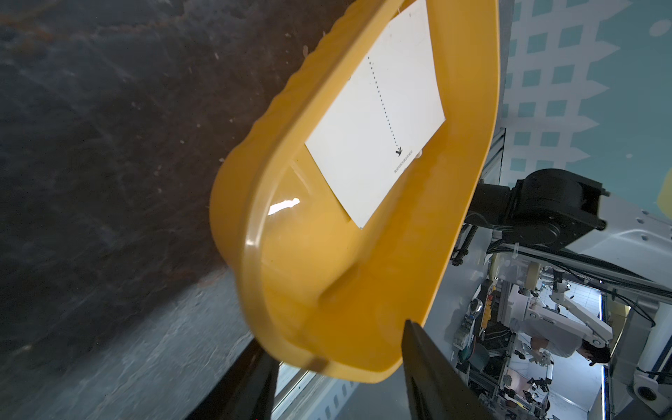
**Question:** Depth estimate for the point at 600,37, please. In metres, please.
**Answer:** roughly 0.416 metres

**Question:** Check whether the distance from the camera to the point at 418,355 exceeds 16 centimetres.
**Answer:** no

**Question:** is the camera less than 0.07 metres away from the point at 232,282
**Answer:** no

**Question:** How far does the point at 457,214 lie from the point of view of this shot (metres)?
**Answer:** roughly 0.195 metres

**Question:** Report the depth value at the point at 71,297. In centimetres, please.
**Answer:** roughly 8.2 centimetres

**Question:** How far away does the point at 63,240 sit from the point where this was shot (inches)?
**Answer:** roughly 3.1 inches

